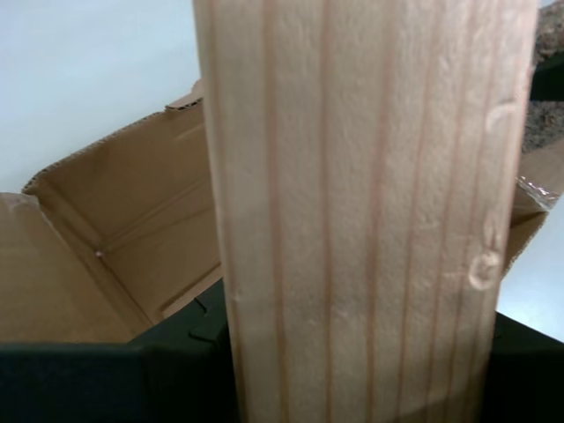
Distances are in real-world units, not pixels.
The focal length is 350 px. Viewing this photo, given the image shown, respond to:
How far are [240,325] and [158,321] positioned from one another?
8.81 inches

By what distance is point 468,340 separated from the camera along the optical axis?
0.189 feet

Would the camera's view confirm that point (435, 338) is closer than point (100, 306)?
Yes

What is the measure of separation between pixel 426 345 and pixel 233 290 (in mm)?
33

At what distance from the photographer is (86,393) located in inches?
1.40

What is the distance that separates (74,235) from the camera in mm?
211

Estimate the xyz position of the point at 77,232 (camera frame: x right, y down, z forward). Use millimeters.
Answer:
(-139, 13, 223)

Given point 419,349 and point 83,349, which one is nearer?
point 83,349

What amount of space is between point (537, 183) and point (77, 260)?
27.9 centimetres

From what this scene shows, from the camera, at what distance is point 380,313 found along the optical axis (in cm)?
5.5

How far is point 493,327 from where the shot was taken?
5.8 centimetres

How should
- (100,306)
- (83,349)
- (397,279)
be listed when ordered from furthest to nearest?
(100,306) > (397,279) > (83,349)

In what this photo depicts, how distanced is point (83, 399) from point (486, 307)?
2.29 inches

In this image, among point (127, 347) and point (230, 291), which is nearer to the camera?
point (127, 347)

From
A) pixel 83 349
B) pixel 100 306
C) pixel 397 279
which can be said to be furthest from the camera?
pixel 100 306

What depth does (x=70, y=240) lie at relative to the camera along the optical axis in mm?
191

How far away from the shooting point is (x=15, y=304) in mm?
128

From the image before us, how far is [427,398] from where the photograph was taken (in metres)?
0.06

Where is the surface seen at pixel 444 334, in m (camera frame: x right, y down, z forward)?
(0.025, 0.020, 0.057)

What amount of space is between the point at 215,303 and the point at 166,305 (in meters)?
0.21

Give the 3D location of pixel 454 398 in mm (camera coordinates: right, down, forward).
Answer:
(30, 34, 62)

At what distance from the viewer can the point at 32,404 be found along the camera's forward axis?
0.119ft
